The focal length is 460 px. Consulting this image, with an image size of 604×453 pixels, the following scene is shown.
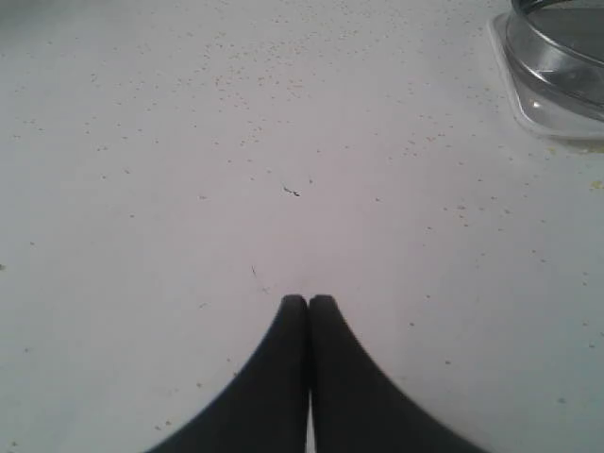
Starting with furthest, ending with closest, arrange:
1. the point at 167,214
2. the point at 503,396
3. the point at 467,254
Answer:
the point at 167,214 → the point at 467,254 → the point at 503,396

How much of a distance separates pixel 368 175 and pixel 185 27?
11.88 inches

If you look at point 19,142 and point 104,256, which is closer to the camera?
point 104,256

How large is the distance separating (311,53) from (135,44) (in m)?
0.19

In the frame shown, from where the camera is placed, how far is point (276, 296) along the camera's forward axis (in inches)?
10.39

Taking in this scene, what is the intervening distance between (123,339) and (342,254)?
132mm

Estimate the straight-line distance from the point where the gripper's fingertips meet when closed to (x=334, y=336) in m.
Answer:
0.03

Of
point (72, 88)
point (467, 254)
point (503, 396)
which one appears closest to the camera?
point (503, 396)

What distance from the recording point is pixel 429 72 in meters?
0.41

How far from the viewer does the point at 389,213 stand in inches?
11.91

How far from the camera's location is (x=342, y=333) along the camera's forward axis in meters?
0.09

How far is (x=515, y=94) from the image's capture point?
36.5cm

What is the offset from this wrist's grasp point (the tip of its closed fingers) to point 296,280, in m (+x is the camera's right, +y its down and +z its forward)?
(-0.004, 0.012, 0.151)

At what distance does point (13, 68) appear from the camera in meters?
0.47

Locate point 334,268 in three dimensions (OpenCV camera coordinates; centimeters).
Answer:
(2.0, 3.7, 27.5)

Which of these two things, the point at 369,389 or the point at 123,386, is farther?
the point at 123,386

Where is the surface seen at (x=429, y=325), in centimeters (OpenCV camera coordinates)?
(6.8, 6.3, 24.6)

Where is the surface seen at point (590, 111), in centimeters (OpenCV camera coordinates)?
(21.5, -7.0, 34.9)

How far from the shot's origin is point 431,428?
64mm

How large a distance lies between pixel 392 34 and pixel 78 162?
1.029ft

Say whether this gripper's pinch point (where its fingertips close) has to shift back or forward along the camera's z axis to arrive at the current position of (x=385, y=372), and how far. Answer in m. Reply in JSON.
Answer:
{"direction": "forward", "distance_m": 0.111}

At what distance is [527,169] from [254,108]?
0.22m

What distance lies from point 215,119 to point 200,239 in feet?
0.43

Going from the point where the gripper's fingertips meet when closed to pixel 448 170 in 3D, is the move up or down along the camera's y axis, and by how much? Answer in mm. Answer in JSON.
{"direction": "up", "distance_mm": 57}

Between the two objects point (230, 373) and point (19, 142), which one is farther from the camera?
point (19, 142)

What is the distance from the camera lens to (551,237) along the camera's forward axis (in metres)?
0.28

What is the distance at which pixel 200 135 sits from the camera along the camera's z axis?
0.37 metres
